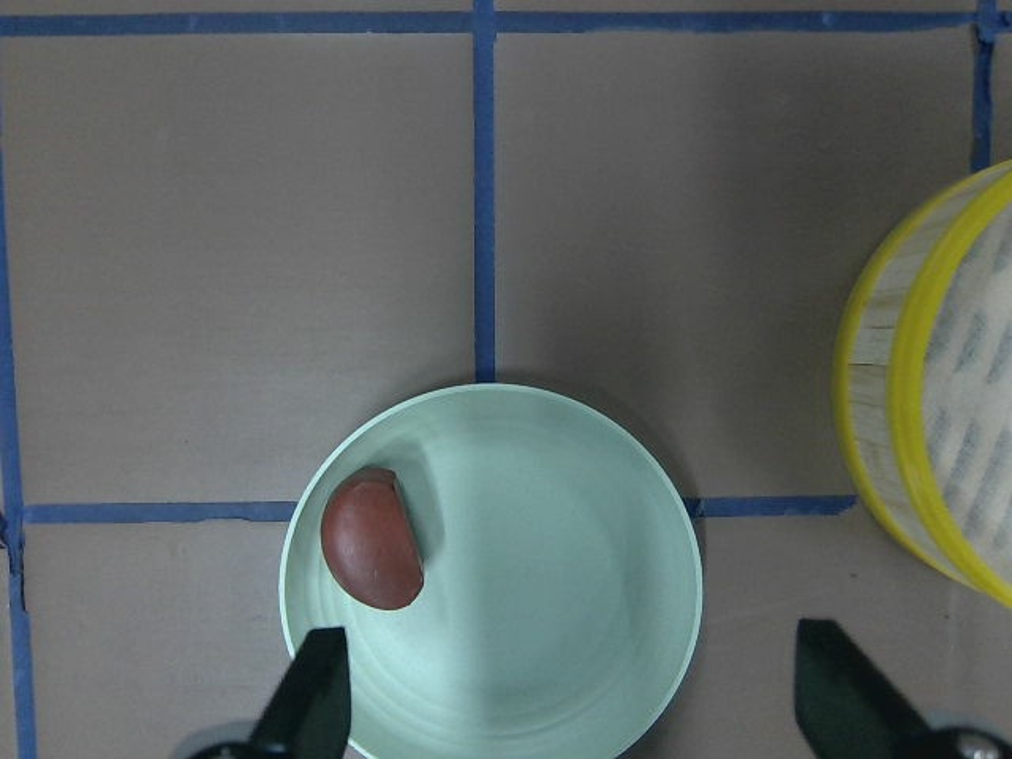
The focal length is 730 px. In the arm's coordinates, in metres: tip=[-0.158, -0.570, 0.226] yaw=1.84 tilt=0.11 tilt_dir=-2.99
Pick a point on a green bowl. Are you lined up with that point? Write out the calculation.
Green bowl: at (543, 644)
Where the gripper would land: (534, 497)
Gap right in the image ≈ 0.003 m
Gap up in the image ≈ -0.075 m
Image right, in the arm's axes = (cos(yaw), sin(yaw)) = (cos(1.84), sin(1.84)) = (-0.266, 0.964)
Image up, in the arm's axes = (-sin(yaw), cos(yaw)) = (-0.964, -0.266)
Move = gap right × image right + gap up × image up = 0.003 × (-0.266, 0.964) + (-0.075) × (-0.964, -0.266) = (0.072, 0.023) m
Goal = tip + move = (-0.158, -0.570) + (0.072, 0.023) = (-0.086, -0.547) m
Length of the move = √(0.072² + 0.023²) = 0.076 m
Lined up (within 0.02 m)? 0.076 ≥ 0.02, so no
